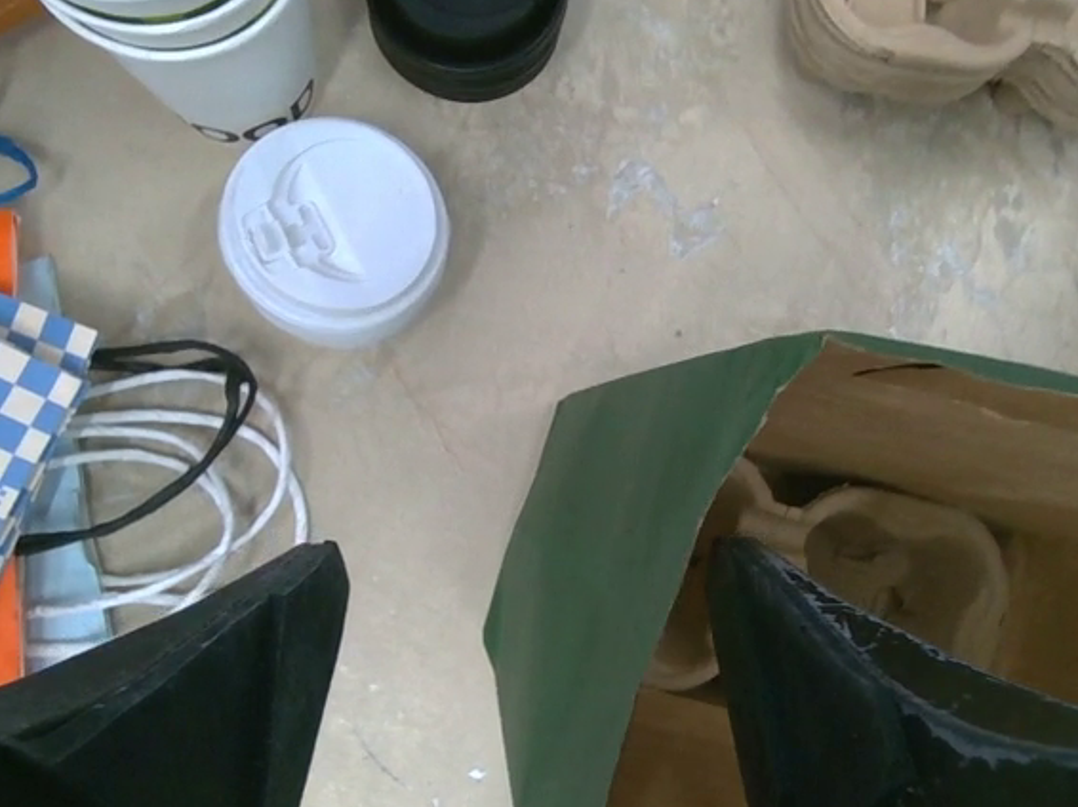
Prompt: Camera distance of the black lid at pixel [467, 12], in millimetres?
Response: 343

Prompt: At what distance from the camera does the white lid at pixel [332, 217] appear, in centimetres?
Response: 32.3

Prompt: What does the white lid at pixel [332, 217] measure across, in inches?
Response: 3.4

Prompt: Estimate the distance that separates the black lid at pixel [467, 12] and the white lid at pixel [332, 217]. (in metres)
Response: 0.107

